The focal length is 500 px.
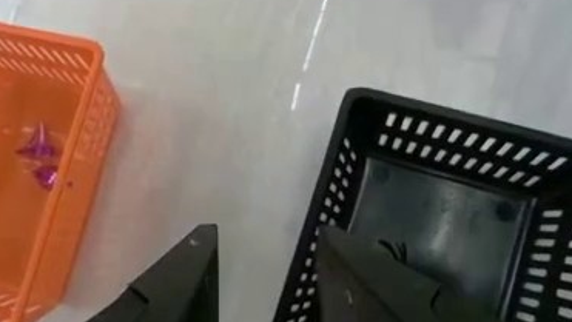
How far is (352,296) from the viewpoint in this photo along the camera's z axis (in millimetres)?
85

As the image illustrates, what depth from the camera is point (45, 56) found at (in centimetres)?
25.5

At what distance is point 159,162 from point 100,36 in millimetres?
90

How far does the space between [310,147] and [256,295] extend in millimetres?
84

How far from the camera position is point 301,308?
0.757 feet

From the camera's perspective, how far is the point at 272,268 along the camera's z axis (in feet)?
0.866

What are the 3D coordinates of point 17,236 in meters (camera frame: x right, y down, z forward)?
(-0.158, 0.045, 0.276)

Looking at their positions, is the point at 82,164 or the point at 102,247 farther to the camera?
the point at 102,247

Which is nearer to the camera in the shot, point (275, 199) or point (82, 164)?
point (82, 164)

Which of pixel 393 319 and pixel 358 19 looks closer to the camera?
pixel 393 319

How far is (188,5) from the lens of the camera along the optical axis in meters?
0.294

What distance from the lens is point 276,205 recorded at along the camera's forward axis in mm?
270

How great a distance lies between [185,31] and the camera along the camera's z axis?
0.291 m

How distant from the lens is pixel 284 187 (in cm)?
27.1

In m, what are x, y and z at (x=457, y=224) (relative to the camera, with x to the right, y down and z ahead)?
(0.083, 0.031, 0.257)

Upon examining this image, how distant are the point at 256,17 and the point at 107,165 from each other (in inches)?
4.81

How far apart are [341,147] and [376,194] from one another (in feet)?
0.177
